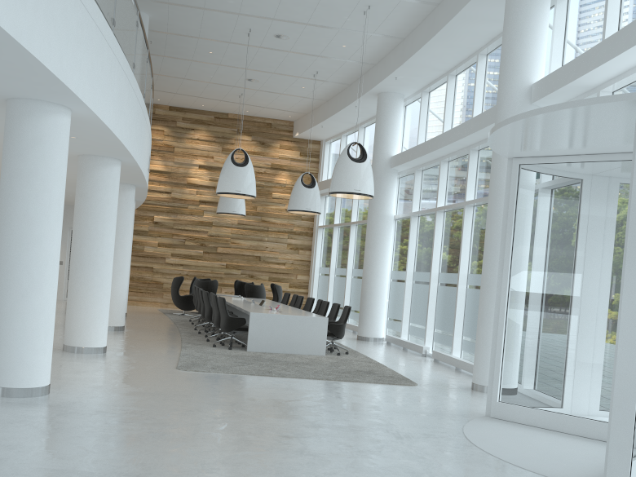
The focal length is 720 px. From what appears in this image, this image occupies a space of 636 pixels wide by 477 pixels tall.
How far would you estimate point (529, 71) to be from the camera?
10.8 m

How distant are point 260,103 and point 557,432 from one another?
1670 centimetres

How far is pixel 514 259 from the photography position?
8630 mm

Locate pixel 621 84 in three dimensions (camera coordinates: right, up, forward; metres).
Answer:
(3.77, 1.91, 9.18)

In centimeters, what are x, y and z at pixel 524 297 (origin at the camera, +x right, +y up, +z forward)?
(243, -69, 851)

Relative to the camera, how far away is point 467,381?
1179cm

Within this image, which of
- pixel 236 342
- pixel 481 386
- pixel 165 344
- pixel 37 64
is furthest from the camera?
pixel 236 342

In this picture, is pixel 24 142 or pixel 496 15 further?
pixel 496 15

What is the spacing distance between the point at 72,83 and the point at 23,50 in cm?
124

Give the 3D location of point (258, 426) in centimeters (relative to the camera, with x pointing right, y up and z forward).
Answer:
(-58, -185, 700)

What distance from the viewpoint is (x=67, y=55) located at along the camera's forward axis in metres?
6.78

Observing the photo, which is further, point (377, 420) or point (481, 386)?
point (481, 386)

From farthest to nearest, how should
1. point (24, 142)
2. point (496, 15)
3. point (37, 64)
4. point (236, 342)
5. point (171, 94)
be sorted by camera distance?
point (171, 94), point (236, 342), point (496, 15), point (24, 142), point (37, 64)

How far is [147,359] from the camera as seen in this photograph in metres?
11.1

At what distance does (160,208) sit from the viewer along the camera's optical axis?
78.9 ft

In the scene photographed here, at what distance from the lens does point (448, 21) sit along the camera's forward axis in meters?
13.0

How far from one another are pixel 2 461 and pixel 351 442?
304 centimetres

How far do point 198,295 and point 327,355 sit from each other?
5484mm

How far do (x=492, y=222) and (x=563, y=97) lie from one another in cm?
199

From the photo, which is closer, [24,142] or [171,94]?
[24,142]

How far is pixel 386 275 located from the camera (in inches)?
706

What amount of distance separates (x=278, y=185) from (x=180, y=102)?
4.23 meters

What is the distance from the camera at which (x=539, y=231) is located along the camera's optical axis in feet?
27.8
